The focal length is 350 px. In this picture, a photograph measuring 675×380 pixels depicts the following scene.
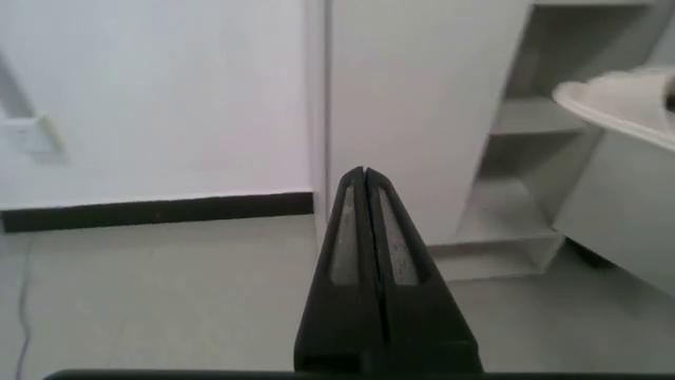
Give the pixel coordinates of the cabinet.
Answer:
(422, 106)

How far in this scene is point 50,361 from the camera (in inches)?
22.39

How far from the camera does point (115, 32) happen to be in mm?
562

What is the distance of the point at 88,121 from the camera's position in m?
0.636

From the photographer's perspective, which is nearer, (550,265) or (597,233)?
(597,233)

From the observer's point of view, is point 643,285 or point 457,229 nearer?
point 457,229

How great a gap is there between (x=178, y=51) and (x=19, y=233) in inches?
21.99

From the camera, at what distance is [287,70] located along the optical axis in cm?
62.4

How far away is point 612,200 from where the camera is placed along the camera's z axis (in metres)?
0.534

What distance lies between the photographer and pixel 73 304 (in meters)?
0.642

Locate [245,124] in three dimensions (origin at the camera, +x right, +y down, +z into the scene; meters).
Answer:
(-0.174, -0.134, 0.675)

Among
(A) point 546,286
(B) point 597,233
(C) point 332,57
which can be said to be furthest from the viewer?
(A) point 546,286

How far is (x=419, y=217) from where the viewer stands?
553 millimetres

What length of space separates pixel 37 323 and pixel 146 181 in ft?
1.031

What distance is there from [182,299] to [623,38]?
846mm

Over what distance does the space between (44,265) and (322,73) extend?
71.8cm

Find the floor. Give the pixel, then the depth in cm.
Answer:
(158, 285), 67.2 cm

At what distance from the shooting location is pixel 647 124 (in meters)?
0.274

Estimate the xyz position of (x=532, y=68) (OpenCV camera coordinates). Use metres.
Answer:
(0.400, -0.250, 0.684)

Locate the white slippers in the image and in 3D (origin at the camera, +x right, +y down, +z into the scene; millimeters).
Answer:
(622, 100), at (248, -78, 290)
